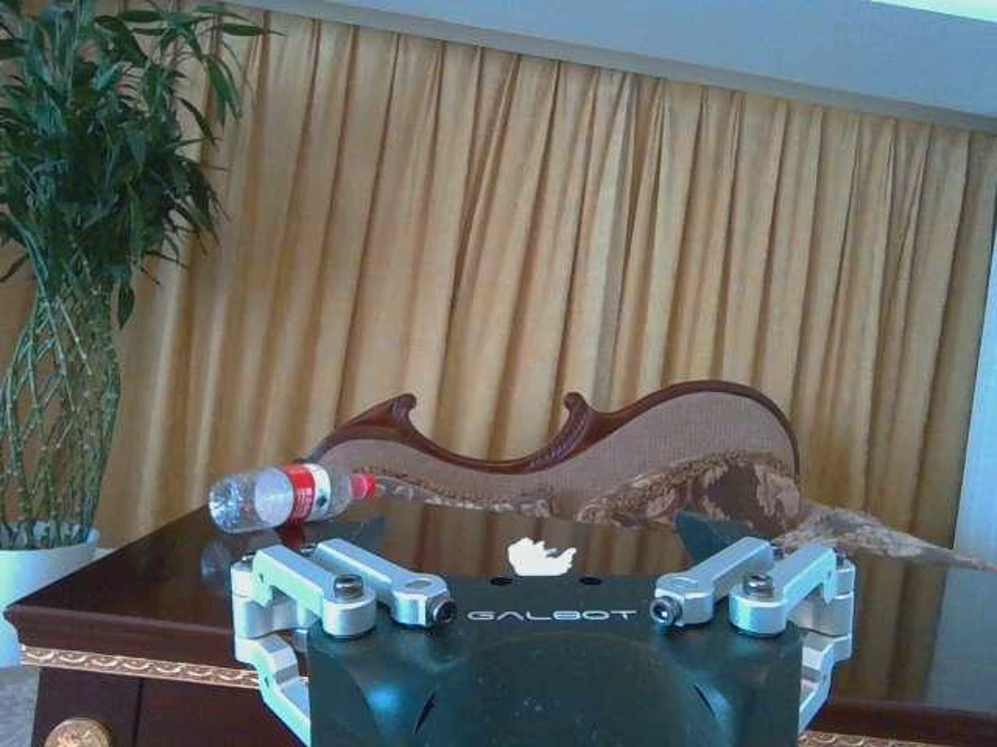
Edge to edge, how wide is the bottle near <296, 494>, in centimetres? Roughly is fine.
Just about 6 centimetres.
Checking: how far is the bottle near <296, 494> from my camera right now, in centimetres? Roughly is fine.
Estimated at 65 centimetres.
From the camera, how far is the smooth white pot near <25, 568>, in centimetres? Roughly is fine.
Somewhere near 171 centimetres.
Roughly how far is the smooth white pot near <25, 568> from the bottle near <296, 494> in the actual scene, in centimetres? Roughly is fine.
That's roughly 160 centimetres.
